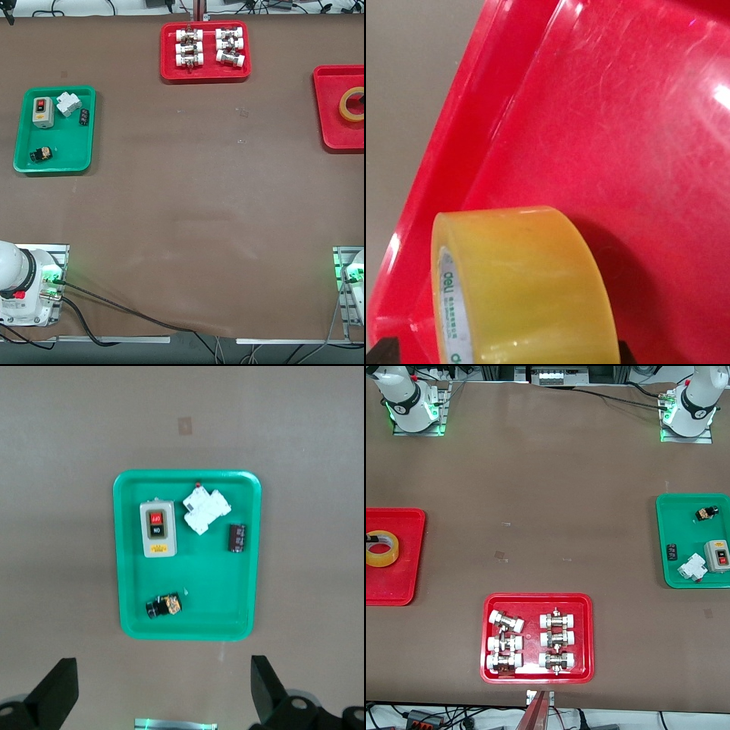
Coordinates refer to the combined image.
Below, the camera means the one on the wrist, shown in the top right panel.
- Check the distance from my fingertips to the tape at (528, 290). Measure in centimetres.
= 5.5
